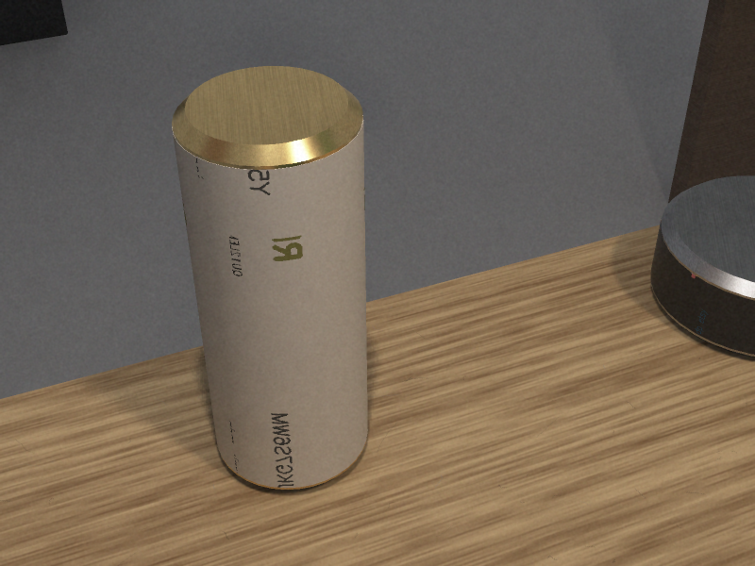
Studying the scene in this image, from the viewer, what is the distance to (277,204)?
10.93 inches

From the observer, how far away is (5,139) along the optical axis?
1873 mm

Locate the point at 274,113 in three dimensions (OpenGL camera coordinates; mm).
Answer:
(-28, 46, -284)

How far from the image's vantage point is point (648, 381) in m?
0.394

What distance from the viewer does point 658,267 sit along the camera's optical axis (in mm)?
422

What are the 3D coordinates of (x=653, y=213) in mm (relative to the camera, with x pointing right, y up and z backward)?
(444, 112, -1681)

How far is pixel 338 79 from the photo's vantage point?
2.048 metres

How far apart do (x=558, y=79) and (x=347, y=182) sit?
1832mm

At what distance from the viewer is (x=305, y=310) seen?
11.90 inches

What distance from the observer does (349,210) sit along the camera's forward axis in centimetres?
29.4

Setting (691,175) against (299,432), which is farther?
(691,175)

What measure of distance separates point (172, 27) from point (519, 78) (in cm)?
75.7

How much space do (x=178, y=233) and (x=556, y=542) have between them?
1.368 metres

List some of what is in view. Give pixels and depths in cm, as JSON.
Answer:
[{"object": "can", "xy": [278, 268], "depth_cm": 29.1}]

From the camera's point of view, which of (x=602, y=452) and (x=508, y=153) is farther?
(x=508, y=153)

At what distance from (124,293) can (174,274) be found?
0.081 m

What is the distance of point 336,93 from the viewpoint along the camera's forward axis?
11.51 inches

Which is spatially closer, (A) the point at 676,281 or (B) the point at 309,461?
(B) the point at 309,461
